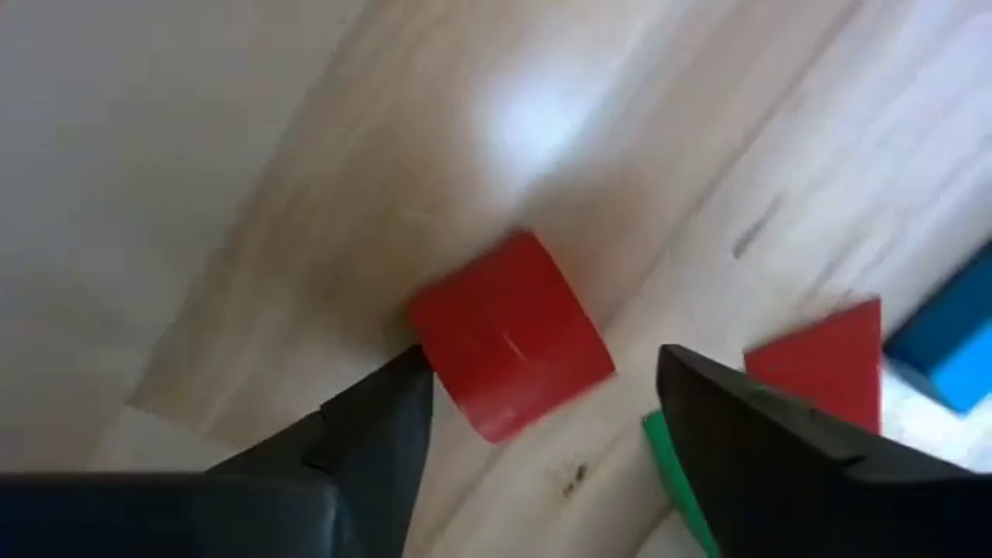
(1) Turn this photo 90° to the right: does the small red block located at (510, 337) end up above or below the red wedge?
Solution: above
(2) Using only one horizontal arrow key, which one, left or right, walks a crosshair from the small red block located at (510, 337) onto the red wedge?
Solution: right
